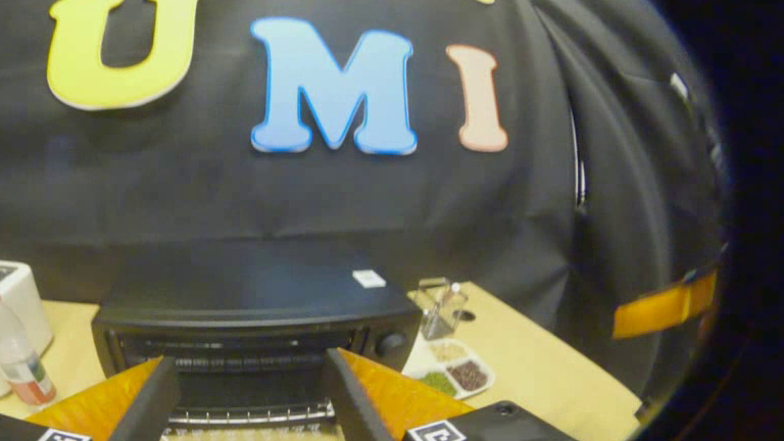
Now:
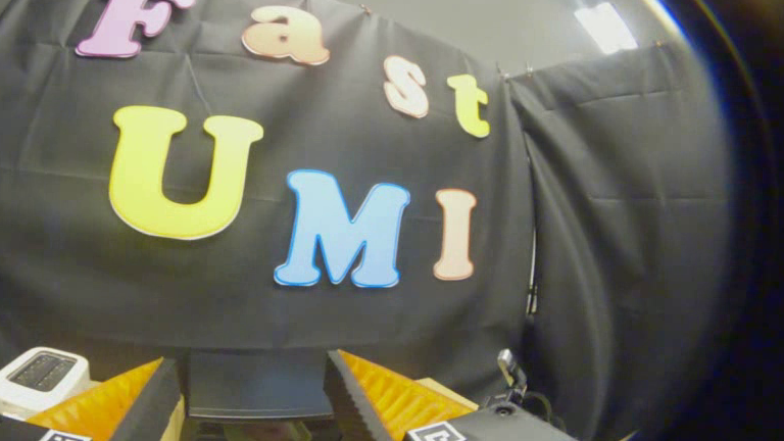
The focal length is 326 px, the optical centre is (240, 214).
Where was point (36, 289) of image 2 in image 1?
out of view
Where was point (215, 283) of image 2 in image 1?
[179, 159]
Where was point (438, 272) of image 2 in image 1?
[465, 138]
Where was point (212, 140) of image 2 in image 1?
[154, 4]
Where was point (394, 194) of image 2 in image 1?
[392, 42]
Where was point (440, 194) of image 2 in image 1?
[451, 50]
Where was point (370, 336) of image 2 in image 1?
[390, 219]
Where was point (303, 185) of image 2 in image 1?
[271, 33]
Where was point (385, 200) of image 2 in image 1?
[381, 48]
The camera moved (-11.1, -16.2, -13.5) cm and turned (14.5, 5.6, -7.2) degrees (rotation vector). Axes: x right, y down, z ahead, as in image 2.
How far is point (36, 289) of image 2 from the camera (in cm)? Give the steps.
Same point in image 1: out of view, so can't triangulate
Depth ≈ 62.6 cm
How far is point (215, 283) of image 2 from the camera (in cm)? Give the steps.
Same point in image 1: (179, 159)
Lens distortion: too large to triangulate
Depth ≈ 72.9 cm
